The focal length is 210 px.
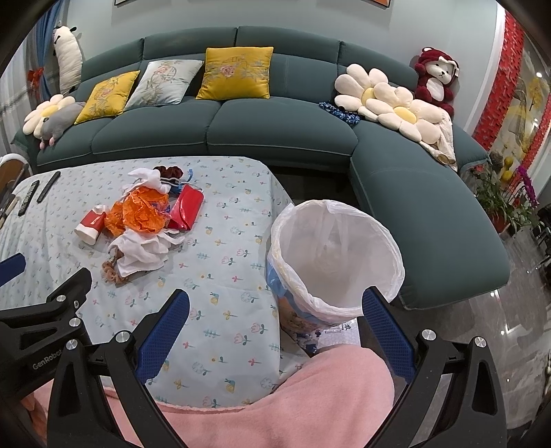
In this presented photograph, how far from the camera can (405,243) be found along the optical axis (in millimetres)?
543

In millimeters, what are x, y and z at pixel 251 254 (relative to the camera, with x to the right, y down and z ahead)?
(-44, 40, 366)

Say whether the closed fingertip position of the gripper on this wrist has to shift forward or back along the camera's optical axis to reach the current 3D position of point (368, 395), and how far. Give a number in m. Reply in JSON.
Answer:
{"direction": "forward", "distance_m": 0.042}

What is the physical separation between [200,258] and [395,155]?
879 mm

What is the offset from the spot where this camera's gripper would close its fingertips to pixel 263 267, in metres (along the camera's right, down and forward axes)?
(-0.024, 0.023, 0.221)

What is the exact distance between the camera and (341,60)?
107.6cm

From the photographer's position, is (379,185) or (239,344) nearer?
(239,344)

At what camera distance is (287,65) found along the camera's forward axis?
1063 mm

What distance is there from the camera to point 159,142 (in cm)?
81.4

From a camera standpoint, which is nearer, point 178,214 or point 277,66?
point 178,214

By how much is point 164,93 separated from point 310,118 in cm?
82.1

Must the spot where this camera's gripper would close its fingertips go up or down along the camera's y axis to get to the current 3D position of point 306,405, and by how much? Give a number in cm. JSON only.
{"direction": "down", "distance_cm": 15.6}

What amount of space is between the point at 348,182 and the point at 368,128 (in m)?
0.402

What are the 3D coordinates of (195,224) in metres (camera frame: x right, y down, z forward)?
(-0.159, -0.014, 0.396)

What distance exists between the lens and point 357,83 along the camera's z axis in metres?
1.066

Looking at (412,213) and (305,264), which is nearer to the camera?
(305,264)

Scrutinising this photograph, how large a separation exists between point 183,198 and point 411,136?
3.940 ft

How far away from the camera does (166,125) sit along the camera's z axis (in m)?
0.809

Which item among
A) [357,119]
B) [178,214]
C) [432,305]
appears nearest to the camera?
[178,214]

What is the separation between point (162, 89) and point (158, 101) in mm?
75

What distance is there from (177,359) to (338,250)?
0.416 m

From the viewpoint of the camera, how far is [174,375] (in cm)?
22.1

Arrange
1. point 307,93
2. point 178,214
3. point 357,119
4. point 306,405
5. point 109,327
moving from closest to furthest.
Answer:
point 306,405 < point 109,327 < point 178,214 < point 357,119 < point 307,93

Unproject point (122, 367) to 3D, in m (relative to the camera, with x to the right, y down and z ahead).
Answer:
(-0.053, 0.047, 0.047)

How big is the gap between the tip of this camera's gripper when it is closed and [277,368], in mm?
197

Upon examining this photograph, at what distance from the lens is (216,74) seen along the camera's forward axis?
0.946 m

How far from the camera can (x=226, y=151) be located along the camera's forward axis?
0.890m
